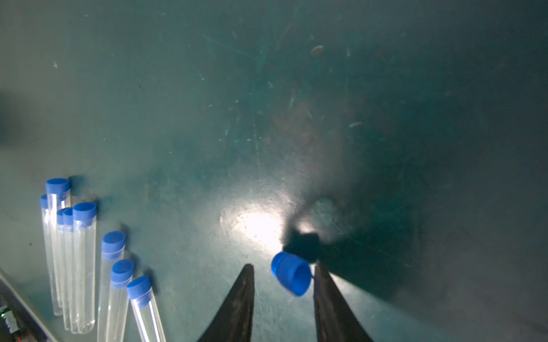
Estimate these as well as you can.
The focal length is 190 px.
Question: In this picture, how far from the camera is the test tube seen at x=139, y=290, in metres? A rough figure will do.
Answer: ~0.16 metres

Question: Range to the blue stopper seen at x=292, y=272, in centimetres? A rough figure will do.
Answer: ~9 centimetres

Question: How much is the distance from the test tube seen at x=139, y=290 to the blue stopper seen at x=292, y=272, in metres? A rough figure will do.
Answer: ~0.15 metres

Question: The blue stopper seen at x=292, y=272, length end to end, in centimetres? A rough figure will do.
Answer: ~2 centimetres

